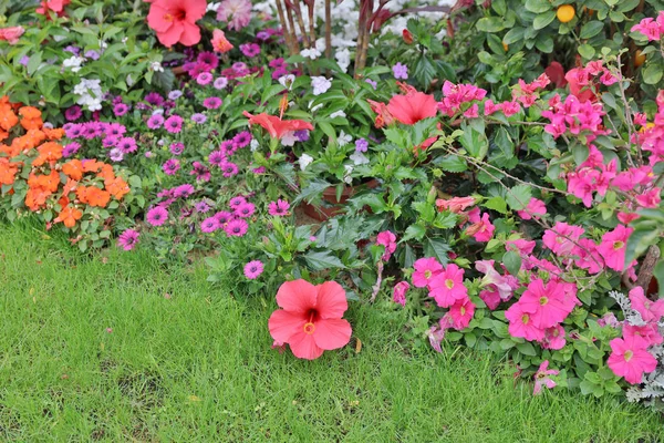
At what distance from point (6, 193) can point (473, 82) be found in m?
1.95

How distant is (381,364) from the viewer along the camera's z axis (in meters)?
2.18

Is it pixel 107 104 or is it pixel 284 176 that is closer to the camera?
pixel 284 176

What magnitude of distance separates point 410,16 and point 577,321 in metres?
2.00

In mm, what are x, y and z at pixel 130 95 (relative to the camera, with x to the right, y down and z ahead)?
(-868, -540, 3064)

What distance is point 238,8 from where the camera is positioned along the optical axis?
126 inches

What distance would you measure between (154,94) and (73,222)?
76cm

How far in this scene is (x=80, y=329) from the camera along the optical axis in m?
2.27

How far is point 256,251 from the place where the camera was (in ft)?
7.68

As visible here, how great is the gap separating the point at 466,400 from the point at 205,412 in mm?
753

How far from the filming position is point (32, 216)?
2.75 metres

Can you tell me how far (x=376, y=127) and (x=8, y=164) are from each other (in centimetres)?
145

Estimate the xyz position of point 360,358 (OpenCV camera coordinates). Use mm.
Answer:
(88, 424, 2213)

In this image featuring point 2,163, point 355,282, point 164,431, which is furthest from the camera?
point 2,163

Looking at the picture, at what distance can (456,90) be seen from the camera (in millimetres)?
2359

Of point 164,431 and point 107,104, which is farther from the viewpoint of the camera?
point 107,104

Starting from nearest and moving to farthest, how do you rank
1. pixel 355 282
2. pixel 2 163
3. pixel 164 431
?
pixel 164 431 → pixel 355 282 → pixel 2 163

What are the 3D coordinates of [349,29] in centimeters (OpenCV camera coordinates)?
(8, -91, 339)

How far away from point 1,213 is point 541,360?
6.94 ft

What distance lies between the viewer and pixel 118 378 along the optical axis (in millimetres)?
2172

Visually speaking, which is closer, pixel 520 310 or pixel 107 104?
pixel 520 310

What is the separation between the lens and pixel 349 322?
2.30 m

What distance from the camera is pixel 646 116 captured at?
2.40 meters
